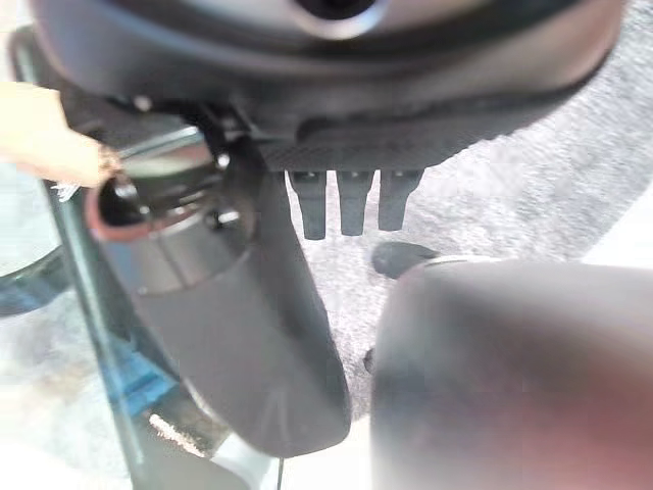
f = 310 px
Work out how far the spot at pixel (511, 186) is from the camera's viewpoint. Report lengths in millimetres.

Estimated at 575 mm.

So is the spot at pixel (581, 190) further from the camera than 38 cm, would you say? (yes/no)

yes

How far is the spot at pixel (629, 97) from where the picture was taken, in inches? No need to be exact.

It's about 21 in away.

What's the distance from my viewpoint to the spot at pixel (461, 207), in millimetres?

About 594 mm from the camera.

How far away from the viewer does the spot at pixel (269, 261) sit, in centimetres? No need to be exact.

6 cm, roughly.

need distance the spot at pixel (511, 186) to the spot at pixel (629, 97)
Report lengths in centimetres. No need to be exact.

Just about 24 cm.

